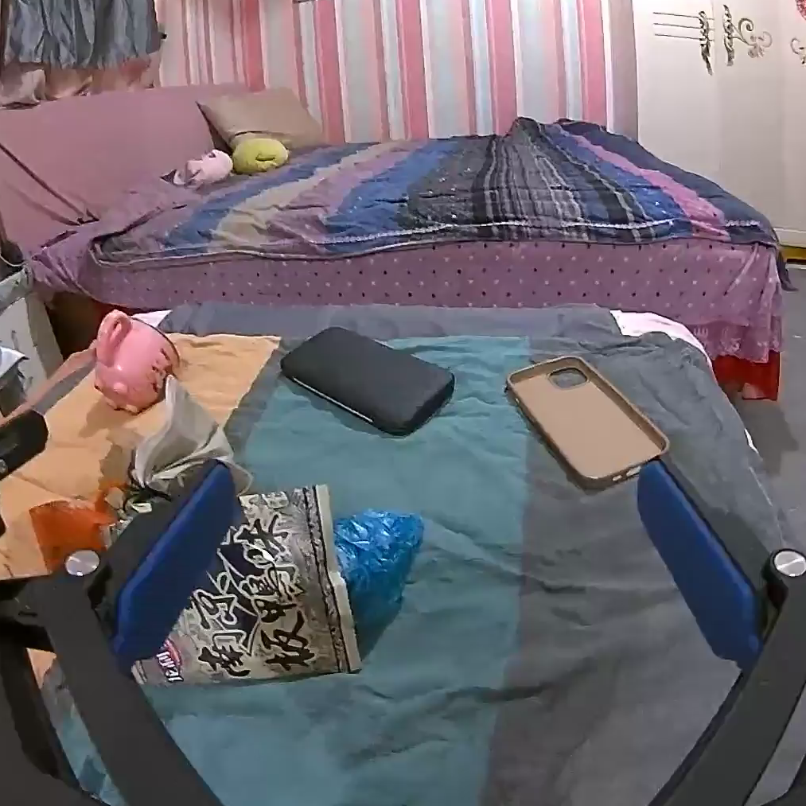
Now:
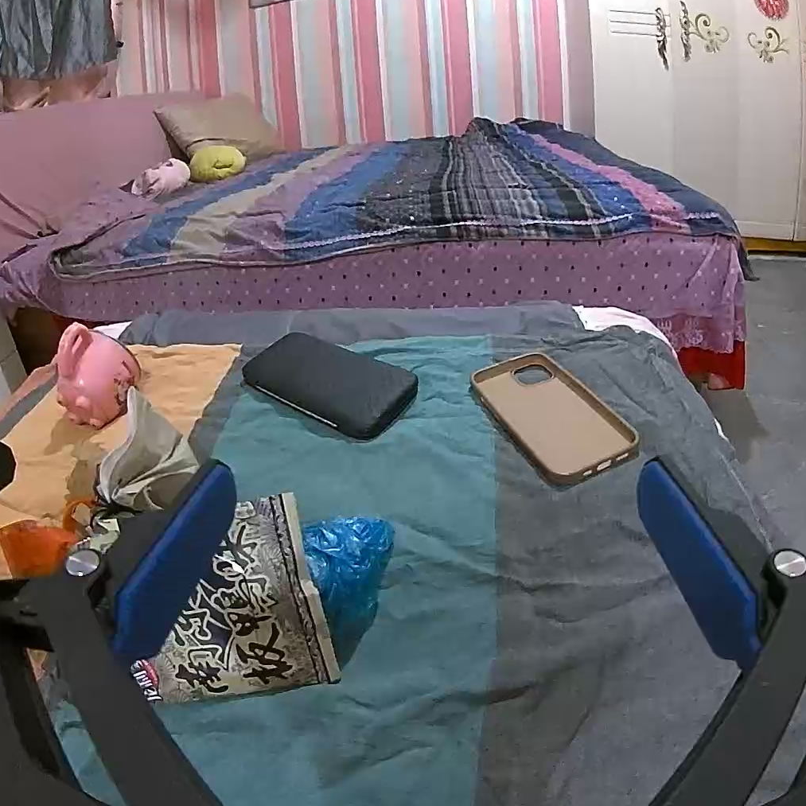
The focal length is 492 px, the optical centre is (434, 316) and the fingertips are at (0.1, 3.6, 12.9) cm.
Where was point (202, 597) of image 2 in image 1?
[230, 583]
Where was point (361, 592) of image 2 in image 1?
[387, 585]
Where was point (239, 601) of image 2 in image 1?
[266, 588]
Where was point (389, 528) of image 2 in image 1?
[419, 524]
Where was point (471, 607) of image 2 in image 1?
[494, 605]
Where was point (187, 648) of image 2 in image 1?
[212, 632]
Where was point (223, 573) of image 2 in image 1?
[253, 560]
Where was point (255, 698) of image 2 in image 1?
[275, 683]
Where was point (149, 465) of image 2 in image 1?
[184, 453]
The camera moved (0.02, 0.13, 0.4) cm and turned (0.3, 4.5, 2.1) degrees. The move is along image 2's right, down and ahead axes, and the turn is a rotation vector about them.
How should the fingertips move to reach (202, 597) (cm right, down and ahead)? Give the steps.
Match in image 1: (230, 583)
Lens distortion: too large to triangulate
Depth by eye ≈ 17.6 cm
Right of the camera ≈ -10.4 cm
Down from the camera ≈ 12.6 cm
From the fingertips = (right, down, depth) - fingertips = (-10.4, 12.6, 17.6) - (0.1, 3.6, 12.9) = (-10.5, 9.0, 4.7) cm
Would the fingertips close on that exact spot? no
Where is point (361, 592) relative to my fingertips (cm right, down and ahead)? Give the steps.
Match in image 1: (387, 585)
Lens distortion: too large to triangulate
Depth by eye ≈ 21.2 cm
Right of the camera ≈ -3.6 cm
Down from the camera ≈ 13.5 cm
From the fingertips = (right, down, depth) - fingertips = (-3.6, 13.5, 21.2) - (0.1, 3.6, 12.9) = (-3.7, 9.9, 8.3) cm
Would the fingertips close on that exact spot? no
